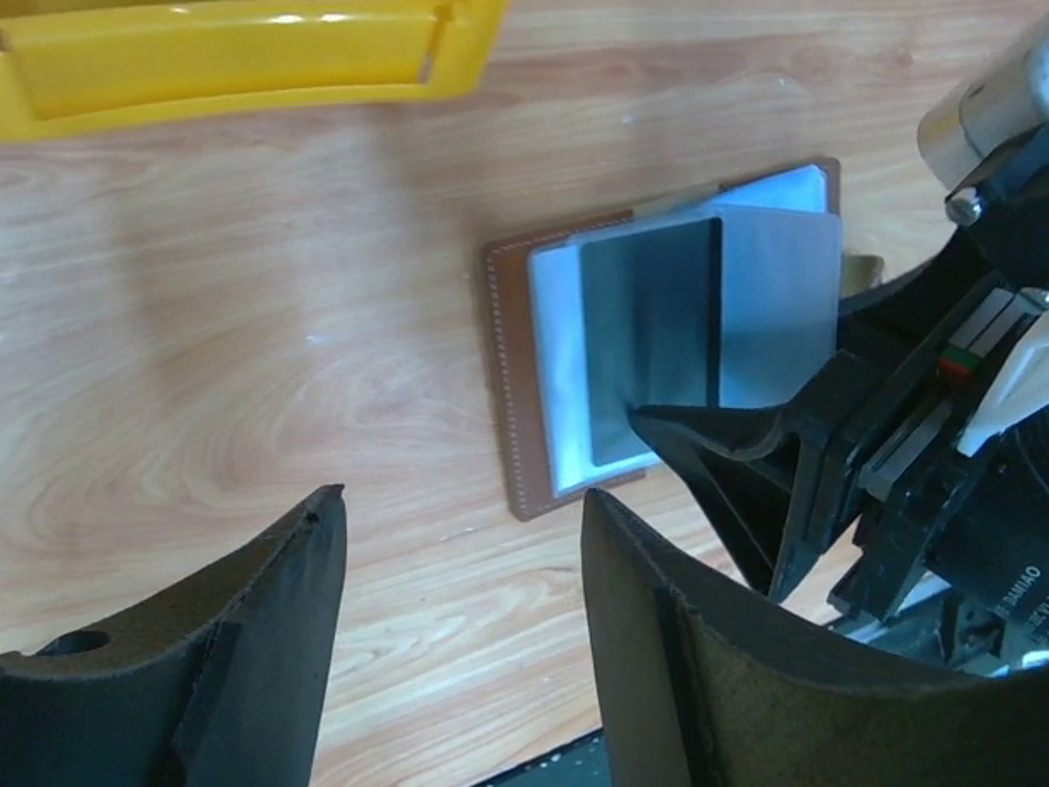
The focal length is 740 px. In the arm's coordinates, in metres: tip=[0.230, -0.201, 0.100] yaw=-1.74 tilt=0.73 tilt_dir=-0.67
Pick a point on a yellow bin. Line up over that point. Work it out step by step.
Yellow bin: at (38, 68)
Spot straight below the gripper: (344, 397)
Offset right in the image ≈ -0.070 m
Offset up in the image ≈ 0.083 m
Image right, in the arm's axes = (cos(yaw), sin(yaw)) = (cos(-1.74), sin(-1.74)) = (-0.168, -0.986)
Image up, in the arm's axes = (-sin(yaw), cos(yaw)) = (0.986, -0.168)
Move = offset right · image right + offset up · image up = -0.070 · (-0.168, -0.986) + 0.083 · (0.986, -0.168) = (0.094, 0.055) m
New position = tip + move = (0.230, -0.201) + (0.094, 0.055) = (0.324, -0.146) m
Distance to move = √(0.094² + 0.055²) = 0.109 m
Already lined up (within 0.02 m)? 0.109 ≥ 0.02, so no
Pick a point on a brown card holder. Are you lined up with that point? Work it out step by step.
Brown card holder: at (507, 318)
Spot straight below the gripper: (344, 397)
Offset right in the image ≈ 0.056 m
Offset up in the image ≈ 0.023 m
Image right, in the arm's axes = (cos(yaw), sin(yaw)) = (cos(-1.74), sin(-1.74)) = (-0.168, -0.986)
Image up, in the arm's axes = (-sin(yaw), cos(yaw)) = (0.986, -0.168)
Move = offset right · image right + offset up · image up = 0.056 · (-0.168, -0.986) + 0.023 · (0.986, -0.168) = (0.013, -0.059) m
New position = tip + move = (0.230, -0.201) + (0.013, -0.059) = (0.243, -0.260) m
Distance to move = √(0.013² + (-0.059)²) = 0.060 m
Lined up (within 0.02 m)? 0.060 ≥ 0.02, so no
